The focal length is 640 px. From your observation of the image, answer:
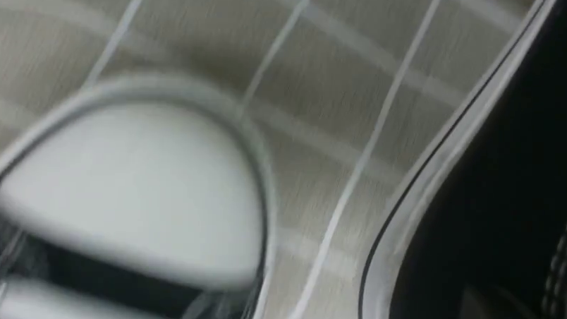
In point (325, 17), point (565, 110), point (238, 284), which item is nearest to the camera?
point (565, 110)

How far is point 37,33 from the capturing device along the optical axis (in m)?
0.200

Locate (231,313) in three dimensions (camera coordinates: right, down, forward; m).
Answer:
(-0.013, 0.040, 0.163)

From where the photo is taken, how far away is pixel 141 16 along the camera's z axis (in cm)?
21.0

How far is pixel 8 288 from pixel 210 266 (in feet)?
0.155

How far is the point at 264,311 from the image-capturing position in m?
0.216

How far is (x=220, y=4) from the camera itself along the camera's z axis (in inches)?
8.60

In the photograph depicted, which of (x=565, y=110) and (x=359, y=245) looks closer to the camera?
(x=565, y=110)

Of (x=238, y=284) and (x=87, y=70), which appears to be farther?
(x=87, y=70)

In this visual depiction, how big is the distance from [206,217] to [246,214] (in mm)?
12

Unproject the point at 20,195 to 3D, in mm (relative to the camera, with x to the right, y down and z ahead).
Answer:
(-64, 9, 154)

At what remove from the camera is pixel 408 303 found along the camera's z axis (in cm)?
11.3

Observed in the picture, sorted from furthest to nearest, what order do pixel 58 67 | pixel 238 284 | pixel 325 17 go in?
pixel 325 17 → pixel 58 67 → pixel 238 284

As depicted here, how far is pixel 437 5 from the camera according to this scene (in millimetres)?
244

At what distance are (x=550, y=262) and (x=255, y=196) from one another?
83 millimetres

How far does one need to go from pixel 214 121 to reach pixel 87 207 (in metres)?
0.040

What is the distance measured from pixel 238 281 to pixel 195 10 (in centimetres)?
9.8

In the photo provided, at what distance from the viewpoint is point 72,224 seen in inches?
5.92

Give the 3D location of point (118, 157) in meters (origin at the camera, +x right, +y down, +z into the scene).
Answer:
(-0.041, 0.000, 0.156)

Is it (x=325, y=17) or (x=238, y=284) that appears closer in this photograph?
(x=238, y=284)

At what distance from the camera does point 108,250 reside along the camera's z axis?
150 millimetres

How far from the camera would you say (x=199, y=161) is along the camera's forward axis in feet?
0.524

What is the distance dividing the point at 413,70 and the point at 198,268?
0.403ft
